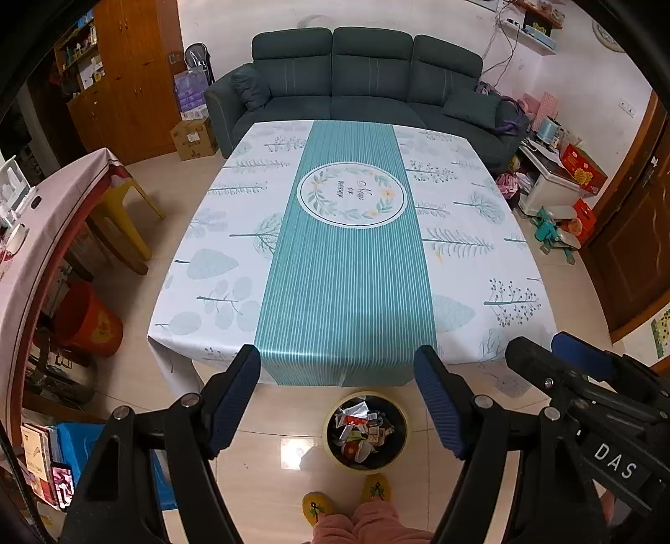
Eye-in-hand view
<question>How far does the round yellow-rimmed trash bin lie from the point of view of this shot, in centimetres?</question>
<answer>Maybe 68.4 cm.</answer>
<question>How far is the dark green sofa at 364,84 located from point 169,350, in centimetres?</question>
<answer>I get 193.0 cm.</answer>
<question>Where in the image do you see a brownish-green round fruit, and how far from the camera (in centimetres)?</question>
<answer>I don't see a brownish-green round fruit.</answer>
